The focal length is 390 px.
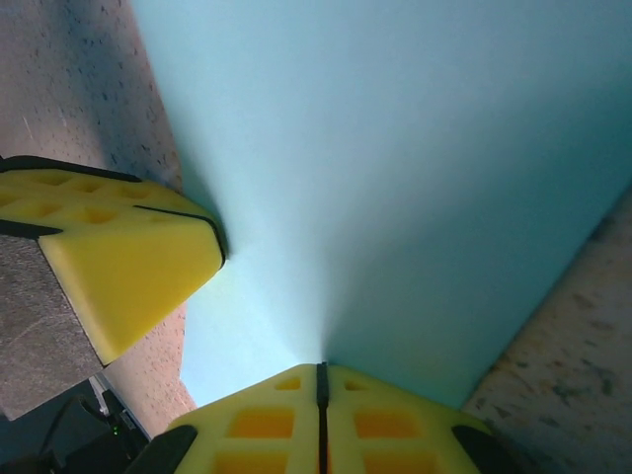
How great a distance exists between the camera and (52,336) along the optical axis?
0.089 meters

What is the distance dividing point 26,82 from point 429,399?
295 mm

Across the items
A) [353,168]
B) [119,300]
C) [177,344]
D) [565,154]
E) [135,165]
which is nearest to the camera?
[565,154]

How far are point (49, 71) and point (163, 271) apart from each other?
0.161 meters

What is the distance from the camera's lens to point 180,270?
0.100 meters

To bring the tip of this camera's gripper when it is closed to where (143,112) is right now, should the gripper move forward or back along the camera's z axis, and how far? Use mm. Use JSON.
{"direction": "forward", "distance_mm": 29}

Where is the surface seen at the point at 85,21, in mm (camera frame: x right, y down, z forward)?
(-80, -76, 132)

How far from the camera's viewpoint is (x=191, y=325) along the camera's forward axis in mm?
160

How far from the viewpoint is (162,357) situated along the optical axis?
0.220 m

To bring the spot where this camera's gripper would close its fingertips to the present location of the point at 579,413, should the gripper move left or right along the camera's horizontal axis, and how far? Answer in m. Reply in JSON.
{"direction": "right", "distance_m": 0.034}

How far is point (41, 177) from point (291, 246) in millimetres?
81

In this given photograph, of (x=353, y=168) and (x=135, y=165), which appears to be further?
(x=135, y=165)

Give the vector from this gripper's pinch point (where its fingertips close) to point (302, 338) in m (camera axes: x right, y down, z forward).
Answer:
(-0.005, -0.010, 0.004)

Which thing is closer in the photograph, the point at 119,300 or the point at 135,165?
the point at 119,300

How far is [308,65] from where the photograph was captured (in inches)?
2.58

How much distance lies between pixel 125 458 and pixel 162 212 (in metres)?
0.423

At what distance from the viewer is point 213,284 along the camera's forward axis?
0.419 feet

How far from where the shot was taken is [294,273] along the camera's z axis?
9.0 centimetres

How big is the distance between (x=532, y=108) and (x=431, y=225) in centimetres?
2.1

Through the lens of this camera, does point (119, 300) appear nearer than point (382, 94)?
No

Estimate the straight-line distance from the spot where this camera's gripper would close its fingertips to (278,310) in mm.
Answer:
22

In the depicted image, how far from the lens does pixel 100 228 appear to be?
0.087 metres

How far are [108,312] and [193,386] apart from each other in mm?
118

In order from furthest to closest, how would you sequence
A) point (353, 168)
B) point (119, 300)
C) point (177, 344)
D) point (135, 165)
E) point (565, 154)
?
point (177, 344), point (135, 165), point (119, 300), point (353, 168), point (565, 154)

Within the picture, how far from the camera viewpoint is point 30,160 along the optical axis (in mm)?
120

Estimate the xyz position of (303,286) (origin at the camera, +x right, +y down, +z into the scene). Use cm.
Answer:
(-0.3, 1.1, 9.0)

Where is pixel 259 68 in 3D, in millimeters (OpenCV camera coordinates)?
(-11, -34, 75)
